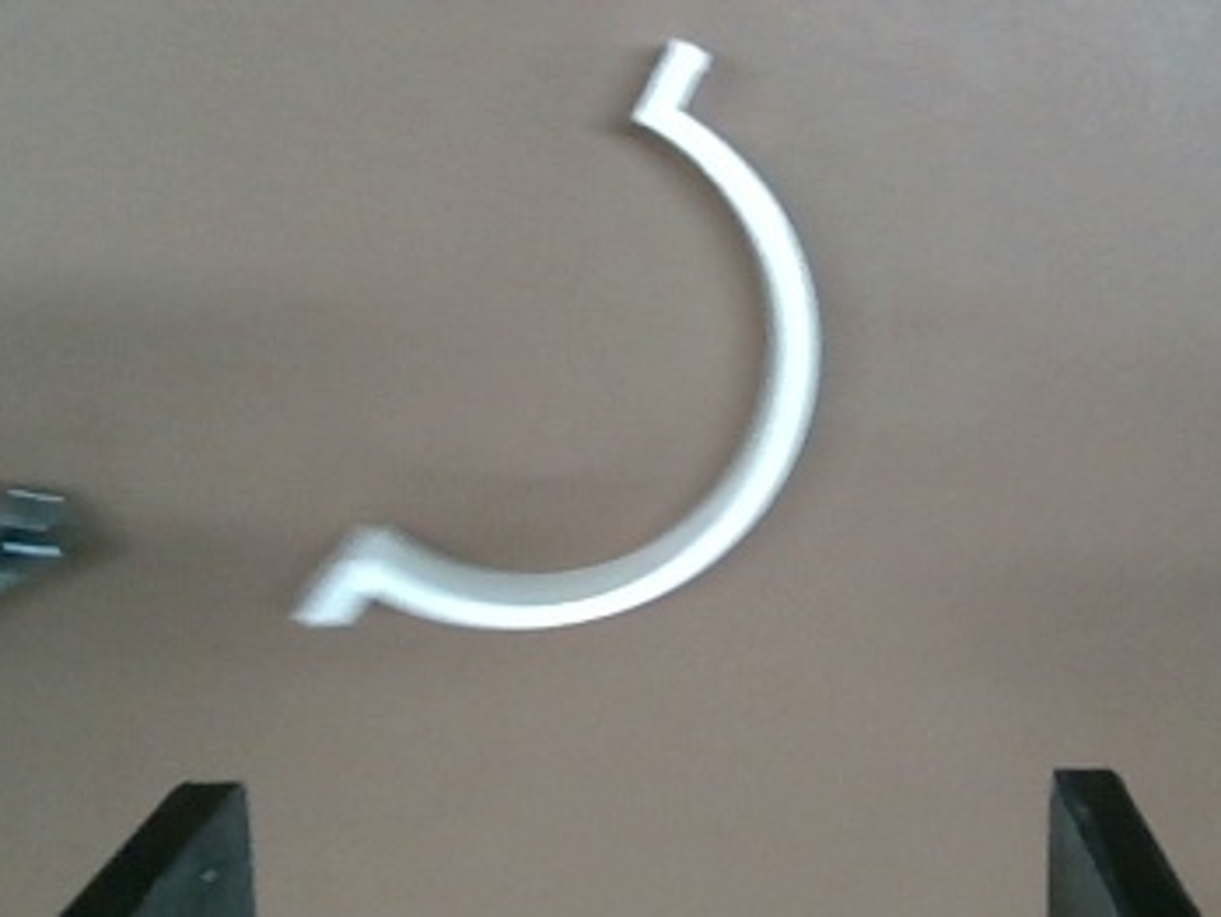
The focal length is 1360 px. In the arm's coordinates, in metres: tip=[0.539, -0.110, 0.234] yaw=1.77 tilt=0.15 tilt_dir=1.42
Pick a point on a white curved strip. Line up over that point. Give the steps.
White curved strip: pixel (393, 568)
Going straight down, the gripper lands at: (593, 394)
Gap right in the picture: about -0.059 m
Gap up in the picture: about -0.044 m
Picture right, in the arm's axes = (cos(yaw), sin(yaw)) = (cos(1.77), sin(1.77)) = (-0.198, 0.980)
Picture up, in the arm's axes = (-sin(yaw), cos(yaw)) = (-0.980, -0.198)
Move = gap right * picture right + gap up * picture up = -0.059 * (-0.198, 0.980) + (-0.044) * (-0.980, -0.198) = (0.055, -0.049) m
New position = tip + move = (0.539, -0.110) + (0.055, -0.049) = (0.594, -0.159) m
Length of the move = sqrt(0.055^2 + (-0.049)^2) = 0.074 m
Already lined up (within 0.02 m)? 0.074 >= 0.02, so no
